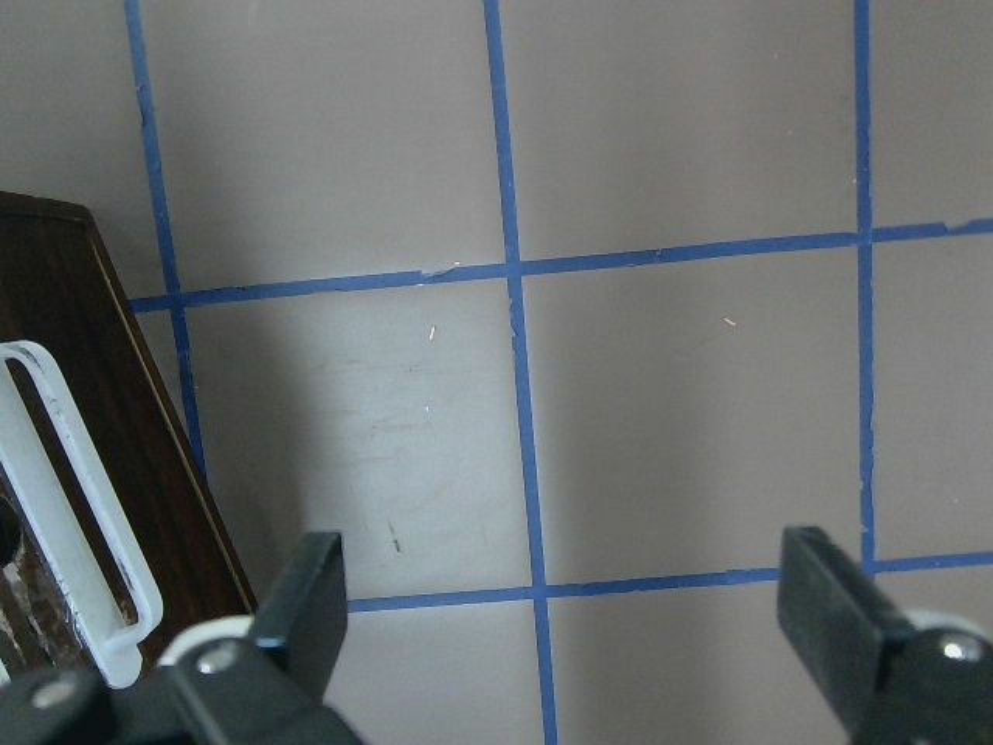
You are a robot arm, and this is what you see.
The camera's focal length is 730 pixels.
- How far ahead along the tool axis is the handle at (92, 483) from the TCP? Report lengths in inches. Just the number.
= 7.1
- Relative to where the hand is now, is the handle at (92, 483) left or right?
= left
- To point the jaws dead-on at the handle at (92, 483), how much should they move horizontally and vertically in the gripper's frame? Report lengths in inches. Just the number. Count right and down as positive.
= (-8.6, 2.2)
